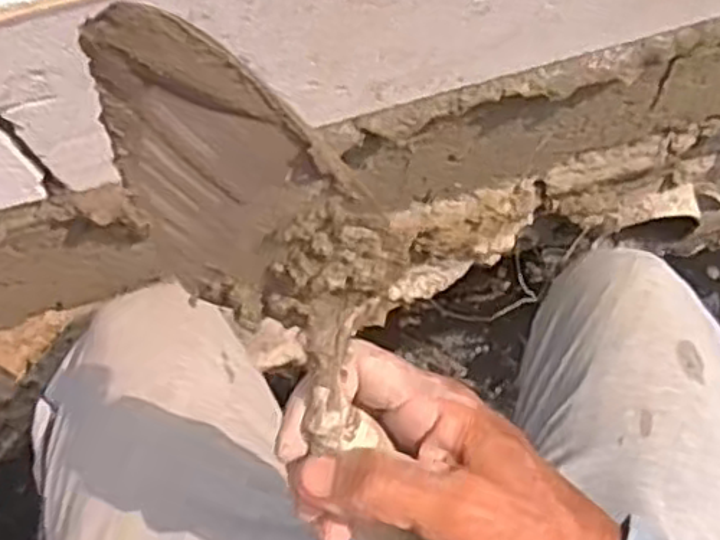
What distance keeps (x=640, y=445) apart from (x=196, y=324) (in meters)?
0.314

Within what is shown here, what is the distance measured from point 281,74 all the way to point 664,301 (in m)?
0.350

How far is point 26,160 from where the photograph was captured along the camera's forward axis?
1.657 feet

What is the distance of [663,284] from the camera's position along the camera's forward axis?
2.238ft

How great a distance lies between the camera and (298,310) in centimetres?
34.4

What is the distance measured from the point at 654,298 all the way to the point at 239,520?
0.337 m

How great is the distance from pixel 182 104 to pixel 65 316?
52.7cm

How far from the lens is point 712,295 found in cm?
123.9

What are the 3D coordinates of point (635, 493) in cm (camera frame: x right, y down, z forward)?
(16.4, 13.1, 53.8)

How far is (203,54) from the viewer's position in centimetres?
24.7

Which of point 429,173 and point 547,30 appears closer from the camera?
point 547,30

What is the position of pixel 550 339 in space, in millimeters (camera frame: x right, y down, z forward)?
(145, 51, 681)

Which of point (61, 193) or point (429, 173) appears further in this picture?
point (429, 173)

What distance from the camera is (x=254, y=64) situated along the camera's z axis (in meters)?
0.461

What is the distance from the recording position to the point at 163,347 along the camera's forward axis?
2.054ft

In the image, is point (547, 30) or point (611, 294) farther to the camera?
point (611, 294)

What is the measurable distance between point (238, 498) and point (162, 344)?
12.8cm

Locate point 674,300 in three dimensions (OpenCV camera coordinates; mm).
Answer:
(238, 21, 672)

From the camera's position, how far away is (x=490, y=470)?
0.340 metres

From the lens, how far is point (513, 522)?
33.0 cm

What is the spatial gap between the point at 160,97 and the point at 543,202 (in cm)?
56.7
